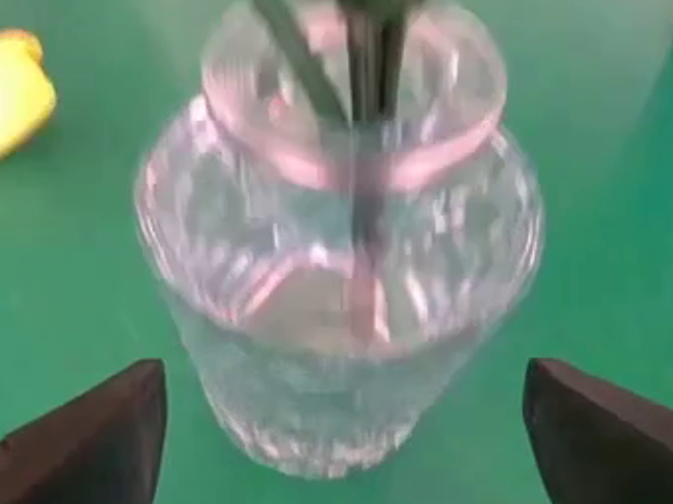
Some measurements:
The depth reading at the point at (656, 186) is 22.6 centimeters.
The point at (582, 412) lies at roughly 9.0 centimeters from the camera.
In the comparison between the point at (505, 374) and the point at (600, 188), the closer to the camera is the point at (505, 374).
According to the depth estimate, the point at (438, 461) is 15.9 centimeters from the camera.
